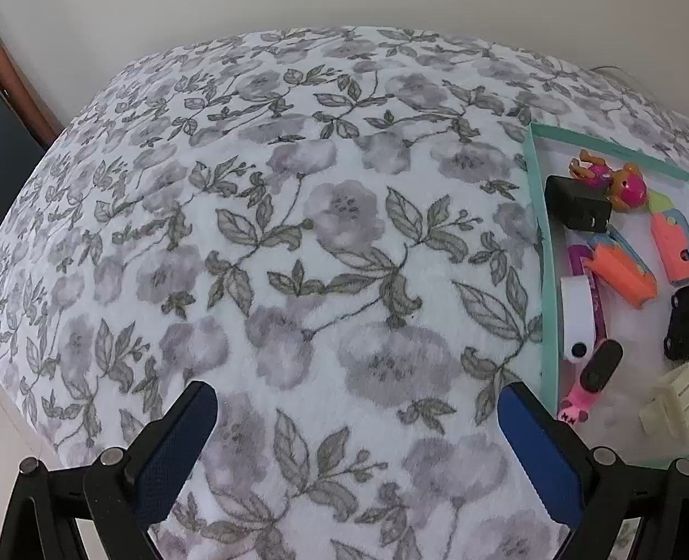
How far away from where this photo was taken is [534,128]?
0.854 feet

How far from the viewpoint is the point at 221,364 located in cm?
23.0

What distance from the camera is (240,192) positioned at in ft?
0.98

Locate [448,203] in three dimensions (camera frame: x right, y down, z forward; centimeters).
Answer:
(8.5, -6.4, 26.5)

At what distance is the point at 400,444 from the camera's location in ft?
0.63

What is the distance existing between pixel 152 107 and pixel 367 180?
0.40 metres

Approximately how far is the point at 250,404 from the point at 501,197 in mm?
257

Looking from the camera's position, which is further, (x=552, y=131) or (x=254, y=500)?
(x=552, y=131)

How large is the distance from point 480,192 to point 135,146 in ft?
1.43

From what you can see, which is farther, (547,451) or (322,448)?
(322,448)

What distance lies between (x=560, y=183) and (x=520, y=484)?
219 mm

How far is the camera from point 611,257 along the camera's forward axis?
0.618 feet

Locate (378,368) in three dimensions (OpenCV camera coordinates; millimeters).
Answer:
(22, 58, 216)

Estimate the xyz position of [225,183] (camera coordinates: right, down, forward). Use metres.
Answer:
(-0.117, -0.095, 0.309)

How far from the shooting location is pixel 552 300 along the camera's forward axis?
192 millimetres

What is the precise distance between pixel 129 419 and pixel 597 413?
35.6cm

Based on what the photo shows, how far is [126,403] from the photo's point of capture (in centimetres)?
22.5

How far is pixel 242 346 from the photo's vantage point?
0.23 meters

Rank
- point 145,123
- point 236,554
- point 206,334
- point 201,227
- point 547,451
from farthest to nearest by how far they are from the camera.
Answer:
point 145,123 > point 201,227 > point 206,334 > point 236,554 > point 547,451

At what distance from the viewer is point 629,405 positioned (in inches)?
6.65

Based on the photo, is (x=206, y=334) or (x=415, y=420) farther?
(x=206, y=334)

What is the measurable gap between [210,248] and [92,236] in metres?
0.19

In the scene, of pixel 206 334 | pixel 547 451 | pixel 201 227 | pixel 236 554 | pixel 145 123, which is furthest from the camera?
pixel 145 123
